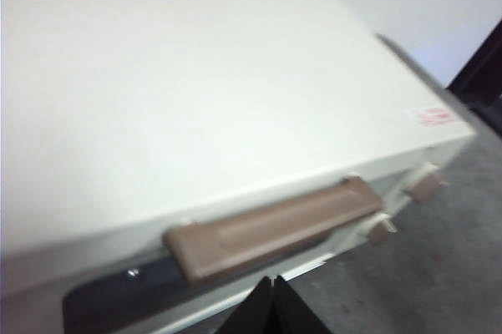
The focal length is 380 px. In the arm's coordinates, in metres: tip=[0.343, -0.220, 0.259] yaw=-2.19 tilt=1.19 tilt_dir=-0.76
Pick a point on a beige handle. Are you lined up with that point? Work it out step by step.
Beige handle: pixel (209, 249)
Spot straight below the gripper: (252, 326)
Error right in the image ≈ -0.019 m
Error up in the image ≈ 0.038 m
Image right, in the arm's axes = (cos(yaw), sin(yaw)) = (cos(-2.19), sin(-2.19)) = (-0.580, -0.814)
Image up, in the arm's axes = (-sin(yaw), cos(yaw)) = (0.814, -0.580)
Move = error right × image right + error up × image up = -0.019 × (-0.580, -0.814) + 0.038 × (0.814, -0.580) = (0.042, -0.007) m
New position = tip + move = (0.343, -0.220) + (0.042, -0.007) = (0.385, -0.227) m
Length of the move = √(0.042² + (-0.007)²) = 0.043 m
Lined up (within 0.02 m)? 0.043 ≥ 0.02, so no
